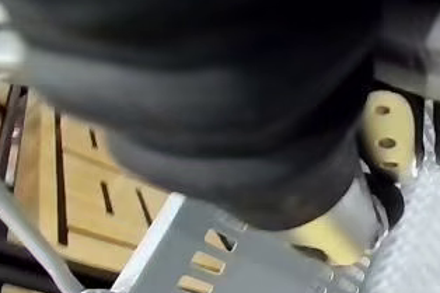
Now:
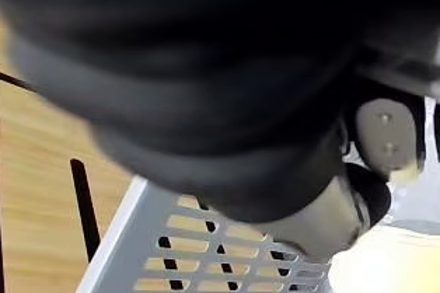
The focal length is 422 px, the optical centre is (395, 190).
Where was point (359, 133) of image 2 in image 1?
on the gripper
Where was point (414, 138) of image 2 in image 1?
on the gripper
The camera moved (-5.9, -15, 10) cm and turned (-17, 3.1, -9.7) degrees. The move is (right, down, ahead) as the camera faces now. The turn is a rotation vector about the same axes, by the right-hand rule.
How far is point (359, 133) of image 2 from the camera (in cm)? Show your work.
Same point in image 1: it moves with the camera, so can't triangulate
Depth ≈ 9.7 cm
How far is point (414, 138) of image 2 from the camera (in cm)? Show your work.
Same point in image 1: it moves with the camera, so can't triangulate
Depth ≈ 10.0 cm
